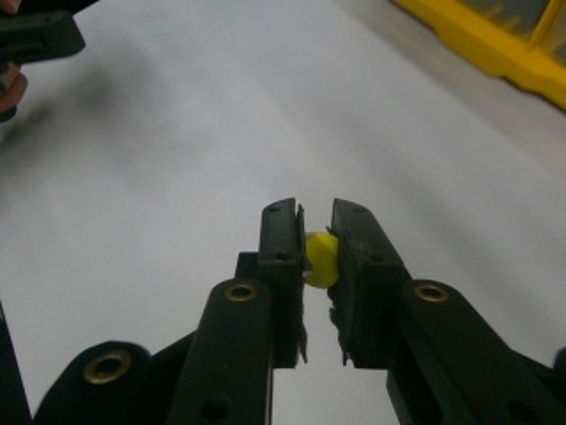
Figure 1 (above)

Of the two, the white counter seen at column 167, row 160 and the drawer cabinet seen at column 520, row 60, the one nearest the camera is the drawer cabinet.
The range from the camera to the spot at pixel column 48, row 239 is 0.282 meters.
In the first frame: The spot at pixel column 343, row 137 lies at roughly 0.273 meters from the camera.
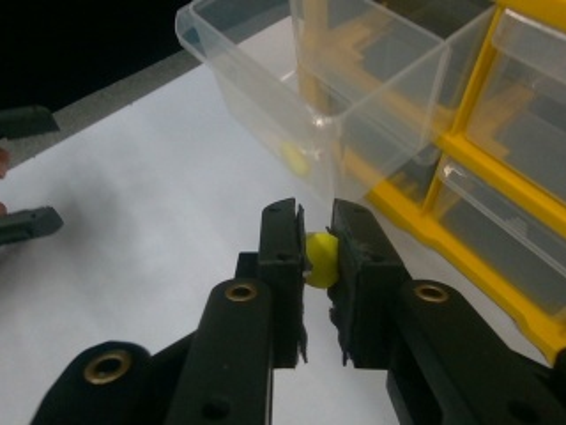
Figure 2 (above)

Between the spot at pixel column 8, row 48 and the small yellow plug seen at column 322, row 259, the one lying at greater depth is the spot at pixel column 8, row 48.
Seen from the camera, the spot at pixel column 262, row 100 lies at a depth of 0.167 meters.
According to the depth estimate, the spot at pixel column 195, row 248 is 0.353 meters from the camera.
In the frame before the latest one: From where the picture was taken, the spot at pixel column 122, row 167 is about 0.298 meters away.
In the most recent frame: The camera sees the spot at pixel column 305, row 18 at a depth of 0.242 meters.
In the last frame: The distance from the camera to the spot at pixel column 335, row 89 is 0.267 meters.
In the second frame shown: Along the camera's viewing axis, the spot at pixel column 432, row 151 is 0.248 meters out.
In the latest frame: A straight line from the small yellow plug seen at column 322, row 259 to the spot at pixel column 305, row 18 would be 0.198 meters long.
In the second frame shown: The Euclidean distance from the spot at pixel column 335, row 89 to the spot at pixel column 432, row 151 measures 0.078 meters.
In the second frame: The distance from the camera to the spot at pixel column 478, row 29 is 0.169 meters.
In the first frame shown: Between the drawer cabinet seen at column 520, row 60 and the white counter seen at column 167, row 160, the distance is 0.250 meters.
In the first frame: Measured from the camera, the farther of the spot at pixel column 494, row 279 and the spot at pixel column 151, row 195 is the spot at pixel column 151, row 195.
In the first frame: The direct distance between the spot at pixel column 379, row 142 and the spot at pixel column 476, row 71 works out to 0.089 meters.
